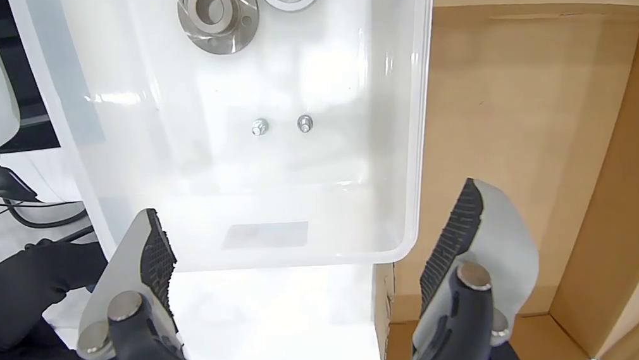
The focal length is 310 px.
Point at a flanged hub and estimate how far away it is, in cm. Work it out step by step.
Pixel: (189, 12)
Opposite edges: (177, 9), (257, 9)
Span in pixels = 257 − 177 = 80 px
True span ≈ 5.5 cm
Depth = focal length × true span ÷ span in pixels = 310 × 5.5 ÷ 80 = 21.3 cm
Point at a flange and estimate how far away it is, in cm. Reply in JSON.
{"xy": [216, 9], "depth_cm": 20.1}
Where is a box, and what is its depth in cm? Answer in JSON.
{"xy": [528, 136], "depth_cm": 25.0}
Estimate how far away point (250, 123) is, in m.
0.252
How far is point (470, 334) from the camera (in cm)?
7.0
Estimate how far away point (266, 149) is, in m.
0.262
